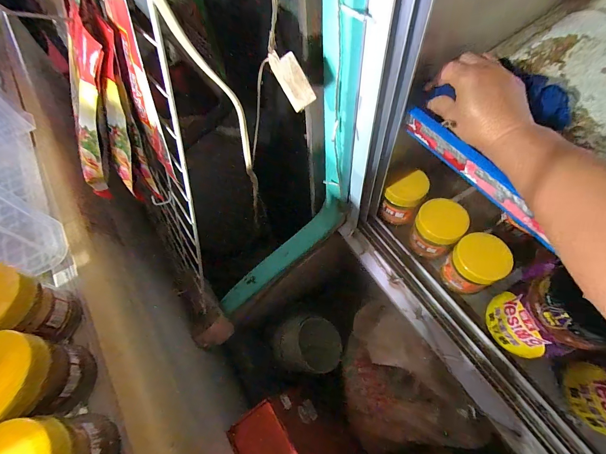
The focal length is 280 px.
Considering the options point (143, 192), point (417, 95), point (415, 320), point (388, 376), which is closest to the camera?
point (417, 95)

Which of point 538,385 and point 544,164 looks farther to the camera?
point 538,385

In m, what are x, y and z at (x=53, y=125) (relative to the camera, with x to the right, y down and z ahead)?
(-0.434, -0.177, 0.494)

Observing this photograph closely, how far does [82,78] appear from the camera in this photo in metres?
0.281

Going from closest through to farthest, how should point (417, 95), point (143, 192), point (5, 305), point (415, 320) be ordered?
point (5, 305), point (417, 95), point (143, 192), point (415, 320)

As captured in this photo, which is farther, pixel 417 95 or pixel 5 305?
pixel 417 95

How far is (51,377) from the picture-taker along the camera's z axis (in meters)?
0.238

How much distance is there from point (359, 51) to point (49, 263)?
433 mm

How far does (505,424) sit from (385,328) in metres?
0.189

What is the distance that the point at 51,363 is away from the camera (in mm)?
237

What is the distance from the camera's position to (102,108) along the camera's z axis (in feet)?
1.015

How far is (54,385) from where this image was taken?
9.55 inches

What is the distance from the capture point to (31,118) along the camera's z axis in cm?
47.5

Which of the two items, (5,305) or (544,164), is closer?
(544,164)

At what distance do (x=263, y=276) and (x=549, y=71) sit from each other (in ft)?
1.688

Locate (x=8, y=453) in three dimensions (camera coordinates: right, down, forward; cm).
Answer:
(-20.0, 15.4, 19.3)

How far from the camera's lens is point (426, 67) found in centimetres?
33.6

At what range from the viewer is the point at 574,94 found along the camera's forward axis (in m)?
0.326

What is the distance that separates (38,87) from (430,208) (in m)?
0.787

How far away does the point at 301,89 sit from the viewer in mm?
265

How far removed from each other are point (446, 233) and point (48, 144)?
640mm

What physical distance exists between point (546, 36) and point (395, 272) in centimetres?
37.3

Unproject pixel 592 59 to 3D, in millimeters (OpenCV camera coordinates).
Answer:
(344, -199, 339)
